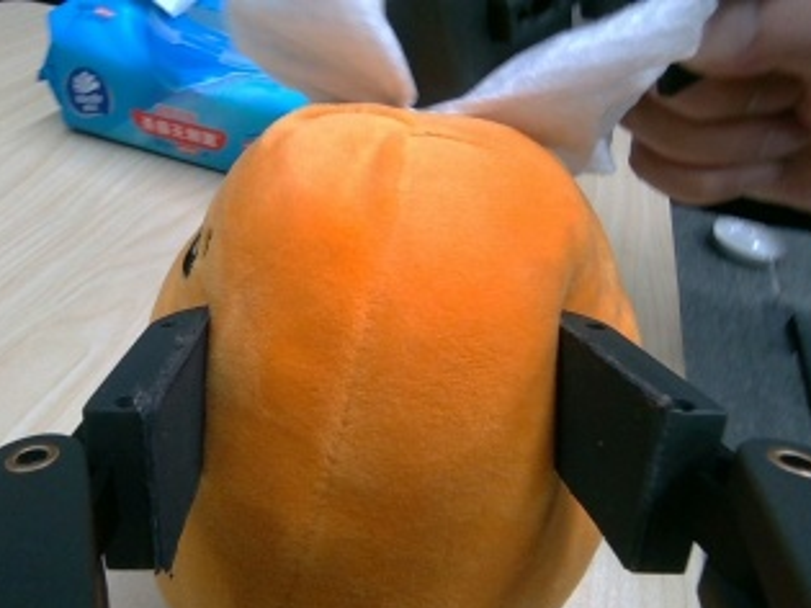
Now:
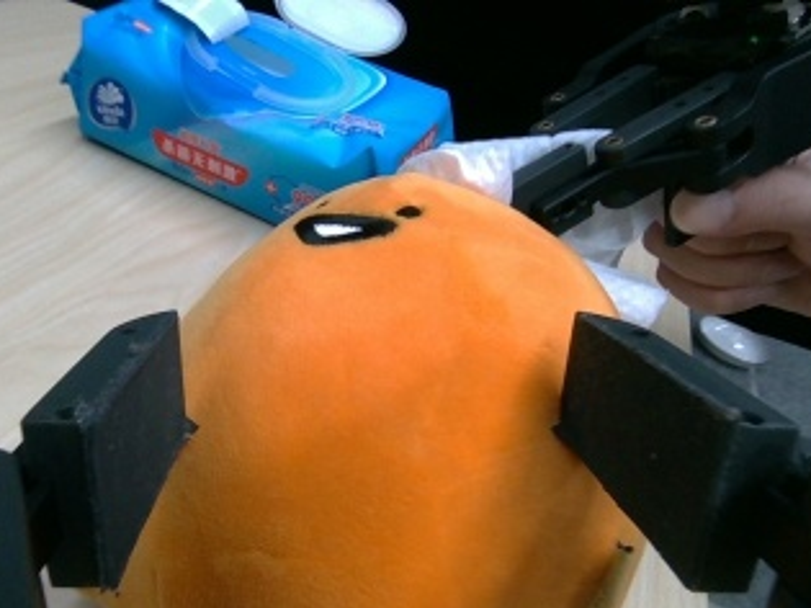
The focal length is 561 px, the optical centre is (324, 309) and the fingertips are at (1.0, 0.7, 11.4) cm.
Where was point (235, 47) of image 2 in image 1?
[195, 18]
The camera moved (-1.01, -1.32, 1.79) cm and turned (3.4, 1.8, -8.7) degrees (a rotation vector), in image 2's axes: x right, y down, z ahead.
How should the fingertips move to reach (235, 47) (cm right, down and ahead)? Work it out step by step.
In image 1: (195, 18)
Lens distortion: small, but there's too little parallax to triangulate reliably
Depth: about 31.0 cm
Right of the camera = (x - centre x) * depth / focal length = (235 - 324) * 31.0 / 561 = -4.9 cm
Down from the camera = (y - centre y) * depth / focal length = (47 - 309) * 31.0 / 561 = -14.5 cm
From the fingertips = (right, down, depth) - fingertips = (-4.9, -14.5, 31.0) - (1.0, 0.7, 11.4) = (-5.9, -15.2, 19.6) cm
Would closing now pinch that exact spot? no
